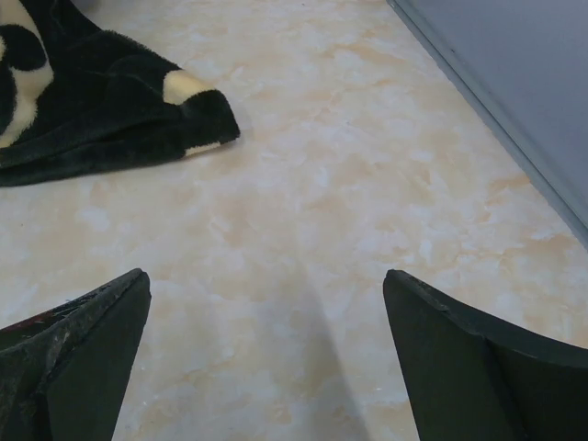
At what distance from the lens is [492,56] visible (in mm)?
368

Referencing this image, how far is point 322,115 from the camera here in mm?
312

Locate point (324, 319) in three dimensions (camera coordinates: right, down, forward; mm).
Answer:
(17, 54, 219)

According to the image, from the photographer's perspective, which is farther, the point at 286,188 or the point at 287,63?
the point at 287,63

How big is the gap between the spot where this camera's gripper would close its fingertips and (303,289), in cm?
8.3

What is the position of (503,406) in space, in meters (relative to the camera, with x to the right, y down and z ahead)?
(0.039, 0.035, 0.075)

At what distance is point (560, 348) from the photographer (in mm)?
78

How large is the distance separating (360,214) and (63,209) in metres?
0.19

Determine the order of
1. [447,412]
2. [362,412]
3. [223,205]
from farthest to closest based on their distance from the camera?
[223,205], [362,412], [447,412]

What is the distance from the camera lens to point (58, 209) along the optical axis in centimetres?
25.0

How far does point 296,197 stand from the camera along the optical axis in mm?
265

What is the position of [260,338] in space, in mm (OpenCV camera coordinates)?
(-18, 63, 211)

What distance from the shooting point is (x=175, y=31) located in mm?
366

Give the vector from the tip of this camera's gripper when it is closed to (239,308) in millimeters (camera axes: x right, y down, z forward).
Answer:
(-21, 27, 71)

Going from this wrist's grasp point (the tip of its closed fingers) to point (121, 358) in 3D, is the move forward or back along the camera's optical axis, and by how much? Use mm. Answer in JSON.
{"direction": "back", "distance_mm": 30}

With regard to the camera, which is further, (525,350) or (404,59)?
(404,59)

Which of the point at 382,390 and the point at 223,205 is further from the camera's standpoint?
the point at 223,205

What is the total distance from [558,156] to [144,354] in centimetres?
31.8

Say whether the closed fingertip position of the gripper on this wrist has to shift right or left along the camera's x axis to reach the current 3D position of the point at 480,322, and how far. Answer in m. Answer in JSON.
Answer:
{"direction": "right", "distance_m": 0.054}

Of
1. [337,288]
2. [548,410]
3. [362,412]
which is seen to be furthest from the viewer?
[337,288]

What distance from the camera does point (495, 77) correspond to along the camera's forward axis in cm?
36.1

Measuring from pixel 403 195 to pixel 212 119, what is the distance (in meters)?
0.14

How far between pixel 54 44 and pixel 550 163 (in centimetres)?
38.0

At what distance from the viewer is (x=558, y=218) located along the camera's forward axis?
0.27 m

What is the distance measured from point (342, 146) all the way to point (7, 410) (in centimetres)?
25.8

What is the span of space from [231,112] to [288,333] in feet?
0.51

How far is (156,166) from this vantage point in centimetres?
27.4
